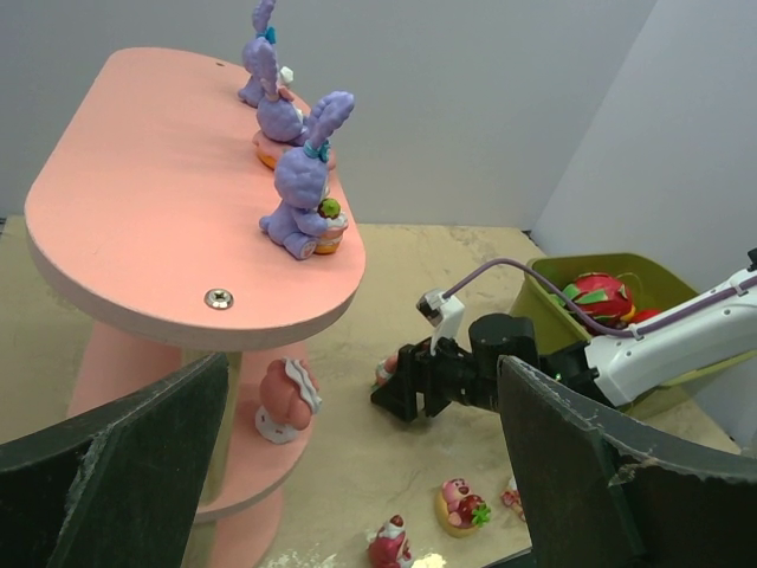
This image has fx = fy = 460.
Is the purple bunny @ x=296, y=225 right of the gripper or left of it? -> left
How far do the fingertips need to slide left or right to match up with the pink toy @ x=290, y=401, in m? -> left by 0.059 metres
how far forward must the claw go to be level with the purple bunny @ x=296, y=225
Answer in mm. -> roughly 116 millimetres
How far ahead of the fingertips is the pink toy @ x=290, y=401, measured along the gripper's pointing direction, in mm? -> roughly 77 millimetres
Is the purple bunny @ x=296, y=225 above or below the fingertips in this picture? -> above
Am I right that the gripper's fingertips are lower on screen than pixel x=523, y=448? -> no
